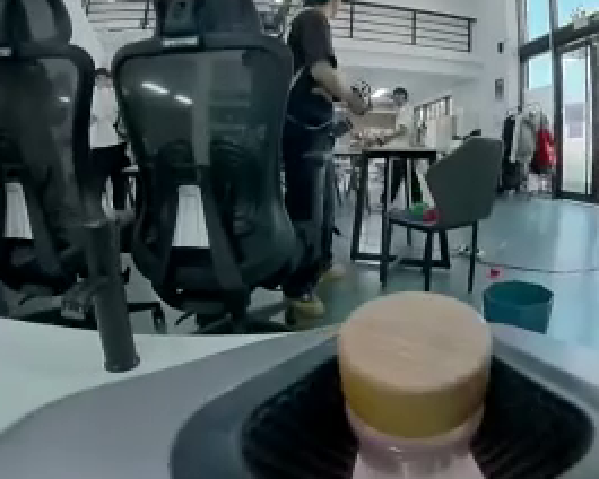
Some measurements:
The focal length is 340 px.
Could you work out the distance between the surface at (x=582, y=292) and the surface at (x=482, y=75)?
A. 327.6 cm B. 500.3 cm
B

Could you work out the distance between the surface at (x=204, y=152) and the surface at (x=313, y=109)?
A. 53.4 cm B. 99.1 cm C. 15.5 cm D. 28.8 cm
A

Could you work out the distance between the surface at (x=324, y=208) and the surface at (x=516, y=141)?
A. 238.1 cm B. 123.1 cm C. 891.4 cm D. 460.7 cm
D

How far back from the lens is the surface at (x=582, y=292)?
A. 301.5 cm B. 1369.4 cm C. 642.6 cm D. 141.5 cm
D

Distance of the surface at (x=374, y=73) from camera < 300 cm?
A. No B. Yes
A

